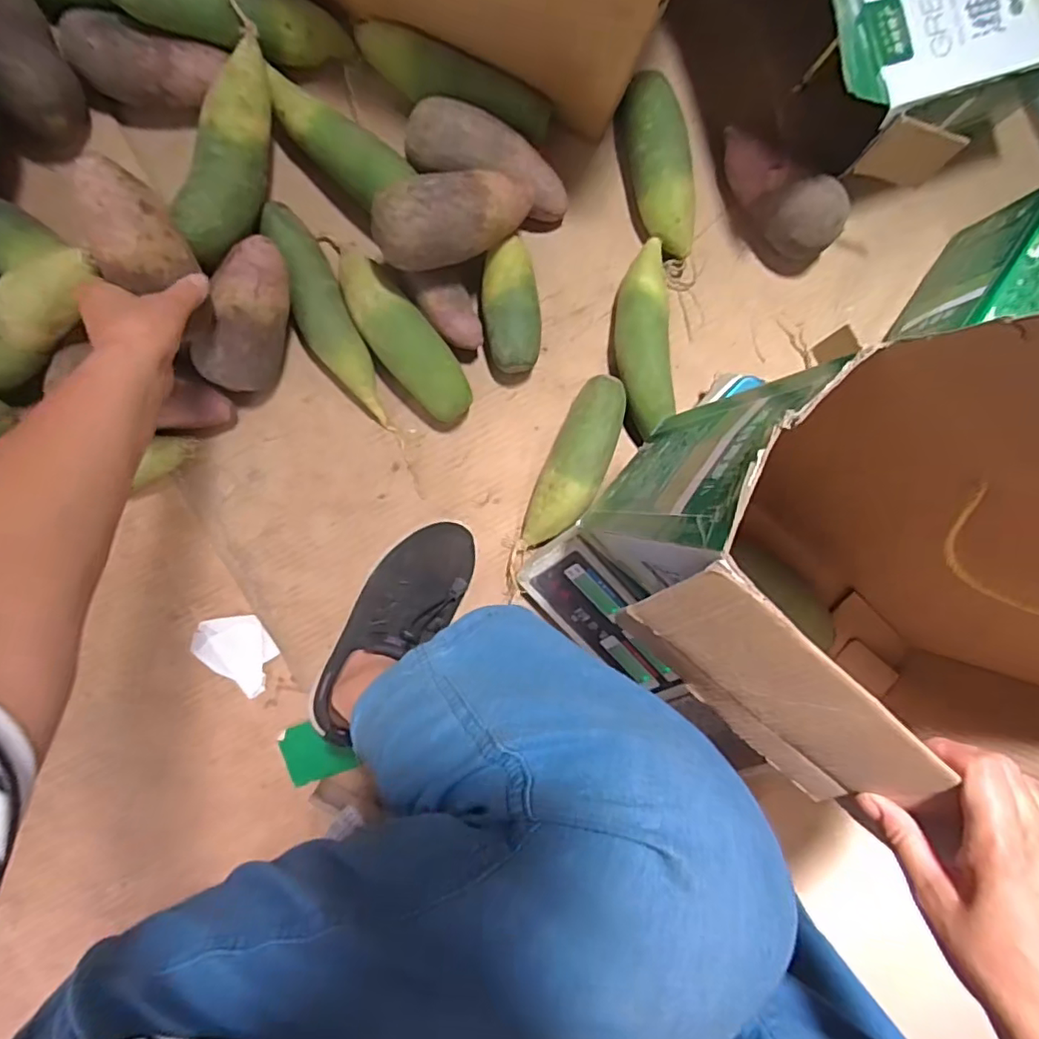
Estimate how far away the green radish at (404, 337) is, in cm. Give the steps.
Opposite edges: (339, 262), (465, 416)
Physical size ≈ 19.8 cm
Size in the image = √((465 - 339)² + (416 - 262)²) = 199 px
Focal length ≈ 590 px
Depth = focal length × physical size / size in the image = 590 × 19.8 / 199 = 58.7 cm
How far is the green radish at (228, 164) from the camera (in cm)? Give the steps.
Opposite edges: (260, 50), (196, 259)
Physical size ≈ 18.9 cm
Size in the image = √((260 - 196)² + (259 - 50)²) = 219 px
Depth = focal length × physical size / size in the image = 590 × 18.9 / 219 = 50.9 cm
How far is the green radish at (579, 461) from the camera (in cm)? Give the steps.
Opposite edges: (614, 377), (537, 547)
Physical size ≈ 19.6 cm
Size in the image = √((614 - 537)² + (547 - 377)²) = 187 px
Depth = focal length × physical size / size in the image = 590 × 19.6 / 187 = 61.8 cm
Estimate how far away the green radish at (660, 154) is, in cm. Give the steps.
Opposite edges: (644, 71), (674, 259)
Physical size ≈ 20.2 cm
Size in the image = √((674 - 644)² + (259 - 71)²) = 190 px
Depth = focal length × physical size / size in the image = 590 × 20.2 / 190 = 62.7 cm
